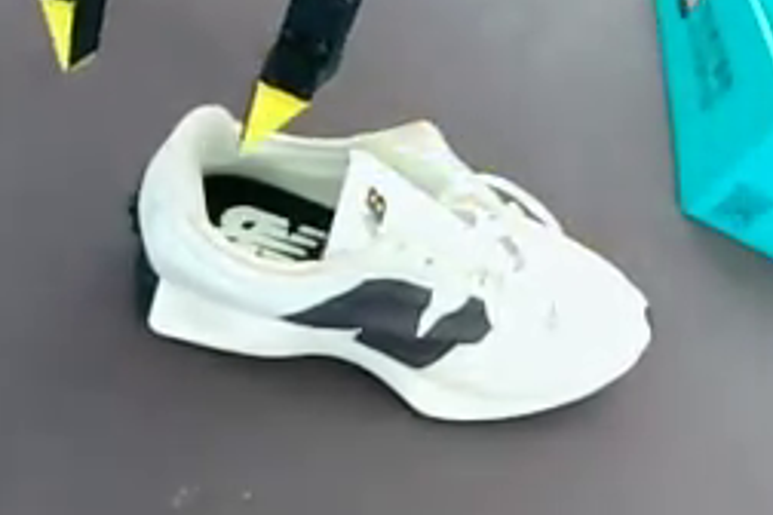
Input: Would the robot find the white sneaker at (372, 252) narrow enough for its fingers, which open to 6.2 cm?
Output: No
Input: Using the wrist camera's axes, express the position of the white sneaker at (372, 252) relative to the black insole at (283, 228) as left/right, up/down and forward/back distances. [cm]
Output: right by 5.0, down by 2.2, back by 5.5
